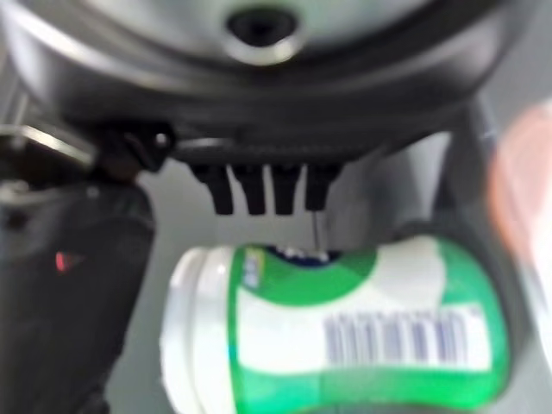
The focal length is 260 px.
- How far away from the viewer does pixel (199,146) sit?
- approximately 2.9 inches
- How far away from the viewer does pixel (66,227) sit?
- approximately 2.7 inches
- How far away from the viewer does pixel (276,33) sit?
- approximately 1.9 inches
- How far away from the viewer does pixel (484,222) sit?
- approximately 4.2 inches
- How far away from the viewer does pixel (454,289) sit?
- approximately 3.8 inches
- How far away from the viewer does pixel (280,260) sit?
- approximately 4.3 inches
